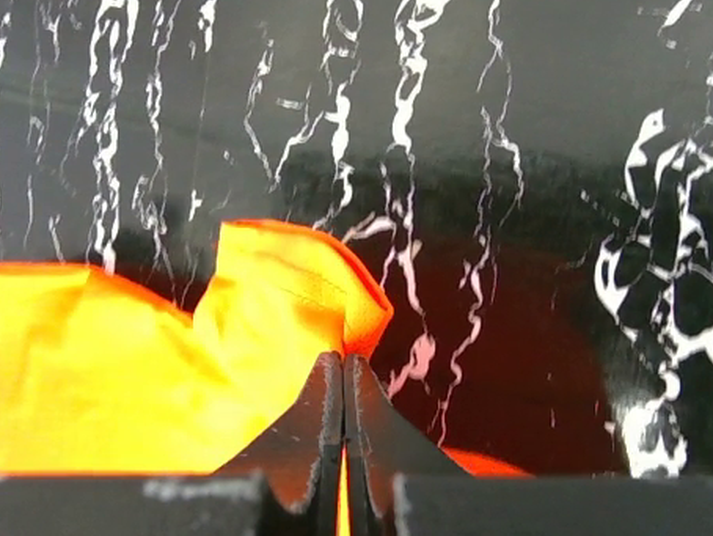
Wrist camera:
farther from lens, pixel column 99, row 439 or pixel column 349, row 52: pixel column 99, row 439
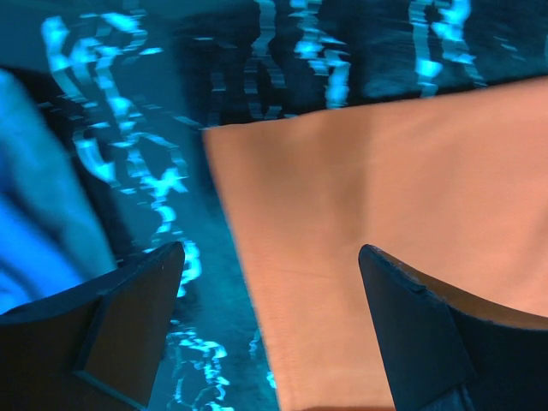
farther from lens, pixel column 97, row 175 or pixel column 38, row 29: pixel column 97, row 175
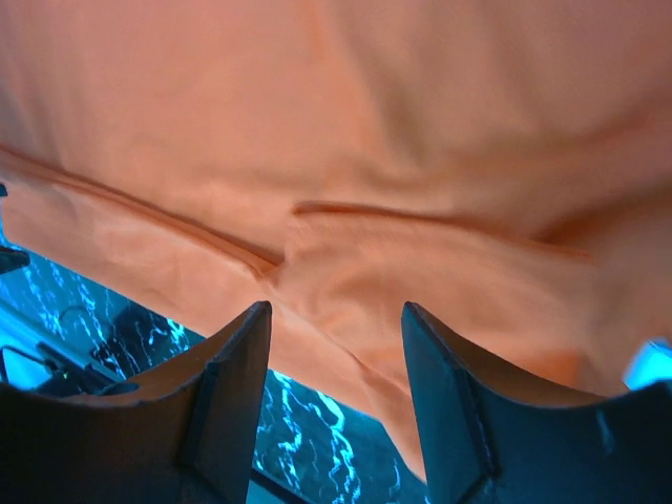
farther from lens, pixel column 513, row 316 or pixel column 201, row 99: pixel column 201, row 99
